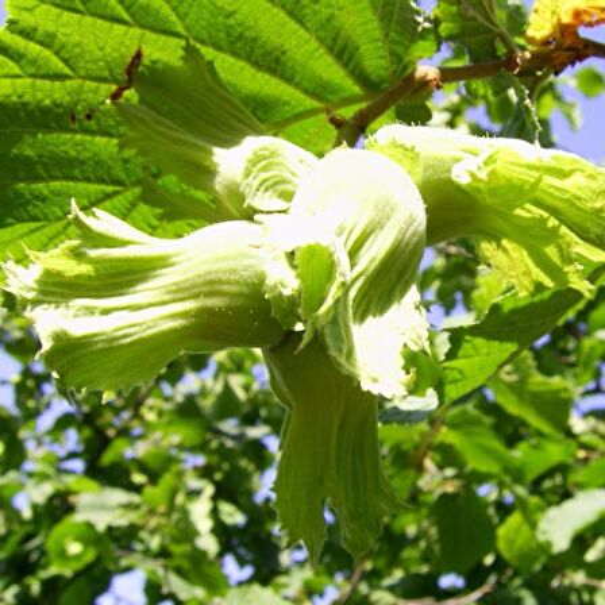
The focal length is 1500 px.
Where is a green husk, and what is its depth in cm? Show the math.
Location: (327, 451)
Edge pixels: (295, 335), (354, 557)
Size in pixels = sqrt((354 - 295)^2 + (557 - 335)^2) = 230 px
Real size: about 3.9 cm
Distance from the camera = focal length * real size / size in pixels = 1500 * 3.9 / 230 = 25.4 cm
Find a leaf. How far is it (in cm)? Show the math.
Location: (501, 338)
Edge pixels: (443, 380), (570, 288)
Size in pixels = sqrt((570 - 443)^2 + (380 - 288)^2) = 157 px
Real size: about 3.6 cm
Distance from the camera = focal length * real size / size in pixels = 1500 * 3.6 / 157 = 34.4 cm
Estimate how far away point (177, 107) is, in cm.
28.0
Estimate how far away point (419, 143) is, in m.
0.264
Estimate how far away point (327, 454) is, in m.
0.256
